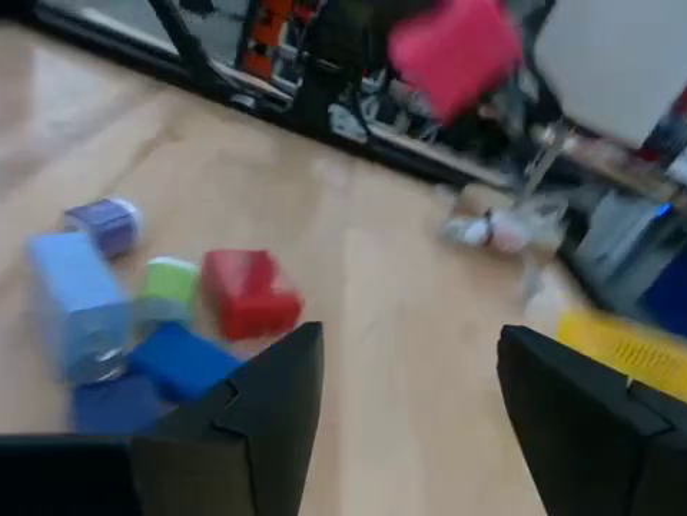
Lateral shift needed to align the end effector with the red block at <252, 294>?
77 mm to the left.
What left-right shift would put the TCP in line with the light blue block at <83, 310>?
131 mm to the left.
Moving forward 380 mm along where it's aimed, does the hand stay short of the red block at <252, 294>?
Nope.
